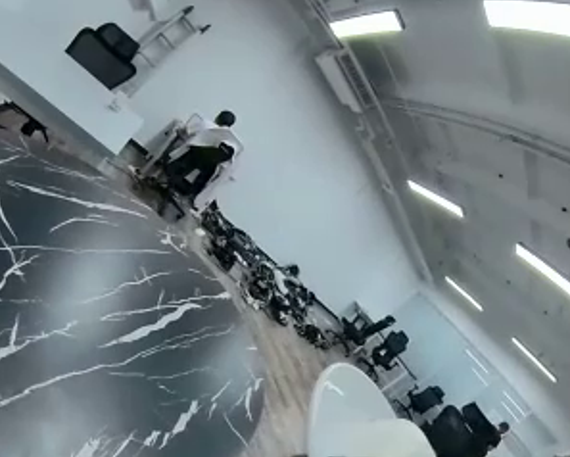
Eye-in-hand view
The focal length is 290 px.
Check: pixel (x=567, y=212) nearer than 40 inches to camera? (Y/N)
N.

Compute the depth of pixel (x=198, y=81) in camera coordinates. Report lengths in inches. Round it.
Approximately 160 inches.

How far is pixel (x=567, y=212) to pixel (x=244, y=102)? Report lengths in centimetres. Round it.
Approximately 458 centimetres.

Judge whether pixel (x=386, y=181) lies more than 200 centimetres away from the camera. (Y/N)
Y.

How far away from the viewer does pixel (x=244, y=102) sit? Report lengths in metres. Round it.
Approximately 4.40 metres.

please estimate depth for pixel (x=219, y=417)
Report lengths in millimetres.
Approximately 382 millimetres.

